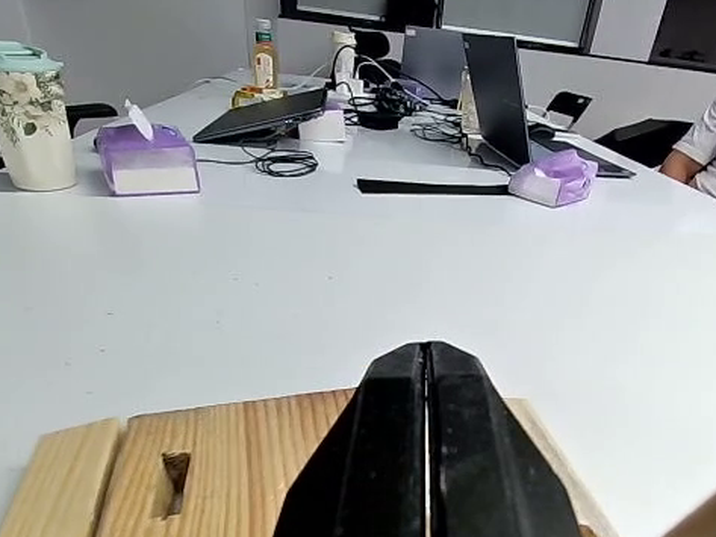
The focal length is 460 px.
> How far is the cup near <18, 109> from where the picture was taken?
Estimated at 56.4 centimeters.
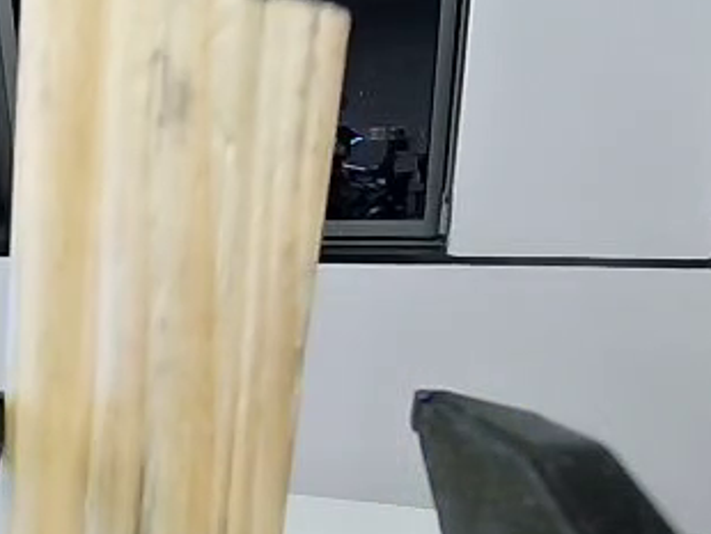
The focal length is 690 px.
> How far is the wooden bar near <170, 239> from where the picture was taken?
Estimated at 9.2 centimeters.
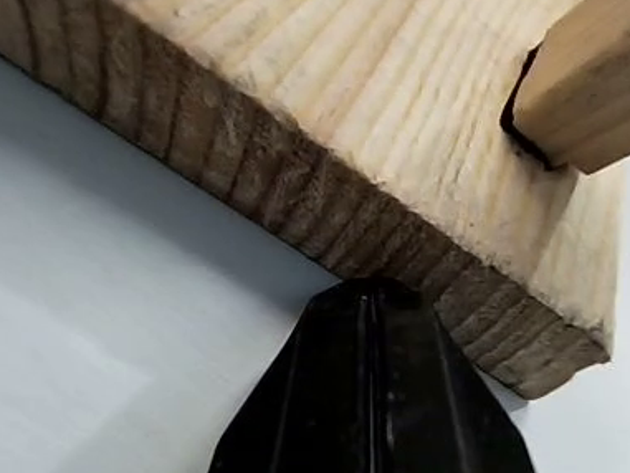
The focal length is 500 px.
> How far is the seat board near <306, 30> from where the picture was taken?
Estimated at 8.7 centimeters.
